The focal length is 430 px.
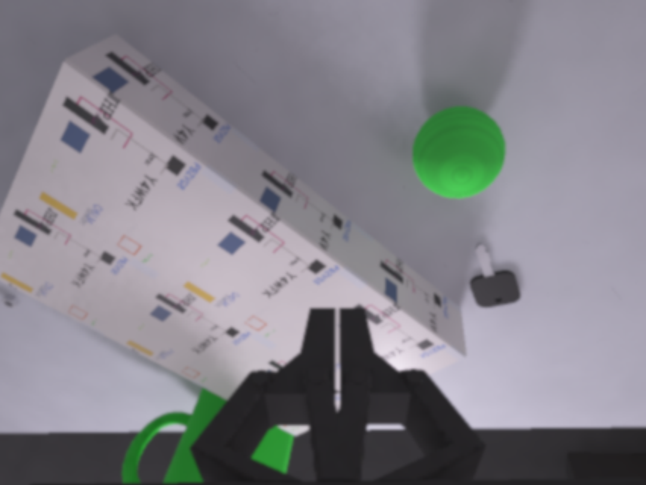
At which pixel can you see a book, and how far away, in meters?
[193, 235], 0.206 meters

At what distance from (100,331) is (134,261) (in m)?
0.076

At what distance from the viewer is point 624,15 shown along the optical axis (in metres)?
0.150

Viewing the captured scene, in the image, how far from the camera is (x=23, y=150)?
235 mm

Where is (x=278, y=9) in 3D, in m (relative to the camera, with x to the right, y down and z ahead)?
(-0.018, -0.093, 0.168)

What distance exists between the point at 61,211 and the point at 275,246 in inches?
4.11

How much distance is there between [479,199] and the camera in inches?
8.24

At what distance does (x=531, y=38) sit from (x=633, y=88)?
4.8 centimetres

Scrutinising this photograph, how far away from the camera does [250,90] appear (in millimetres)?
192

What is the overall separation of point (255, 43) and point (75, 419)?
1.440 ft

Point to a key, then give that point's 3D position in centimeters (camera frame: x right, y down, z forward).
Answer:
[493, 284], at (9.8, 2.4, 24.0)

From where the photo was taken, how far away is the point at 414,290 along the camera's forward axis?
235 mm

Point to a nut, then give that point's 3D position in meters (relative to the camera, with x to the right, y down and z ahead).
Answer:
(9,300), at (-0.226, 0.042, 0.320)

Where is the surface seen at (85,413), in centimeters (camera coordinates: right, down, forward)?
(-23.4, 16.8, 43.6)

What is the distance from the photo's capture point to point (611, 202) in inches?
7.83

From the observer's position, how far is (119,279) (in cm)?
23.6

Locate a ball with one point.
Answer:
(458, 152)

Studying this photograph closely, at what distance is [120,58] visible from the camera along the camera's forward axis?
179mm
